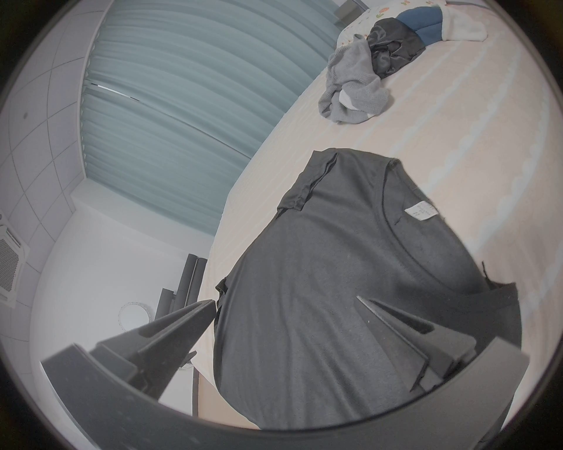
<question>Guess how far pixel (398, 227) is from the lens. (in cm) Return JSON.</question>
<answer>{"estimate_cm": 13.4}</answer>
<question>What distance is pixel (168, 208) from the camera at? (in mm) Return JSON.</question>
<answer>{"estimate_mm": 1943}</answer>
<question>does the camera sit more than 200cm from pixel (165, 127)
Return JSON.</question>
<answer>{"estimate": false}</answer>
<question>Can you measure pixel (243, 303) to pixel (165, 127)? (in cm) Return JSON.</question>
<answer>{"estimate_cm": 177.6}</answer>
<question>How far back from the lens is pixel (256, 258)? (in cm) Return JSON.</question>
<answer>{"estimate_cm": 36.8}</answer>
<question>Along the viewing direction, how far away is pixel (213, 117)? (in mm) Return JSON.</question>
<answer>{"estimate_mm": 1164}</answer>
